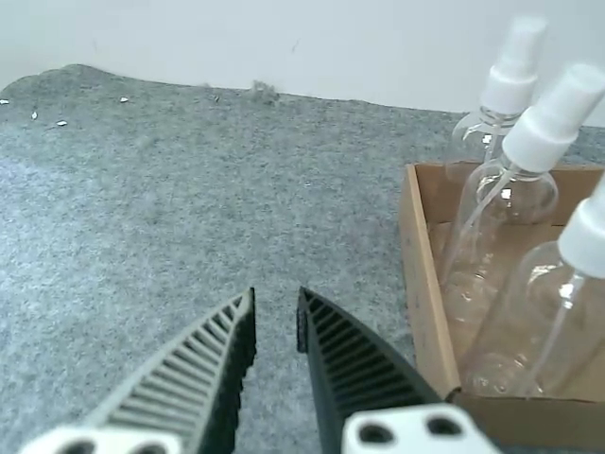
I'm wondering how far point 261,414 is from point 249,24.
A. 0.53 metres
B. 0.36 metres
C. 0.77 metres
B
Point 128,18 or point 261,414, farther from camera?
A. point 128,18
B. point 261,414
A
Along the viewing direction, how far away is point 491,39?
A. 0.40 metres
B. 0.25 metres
A
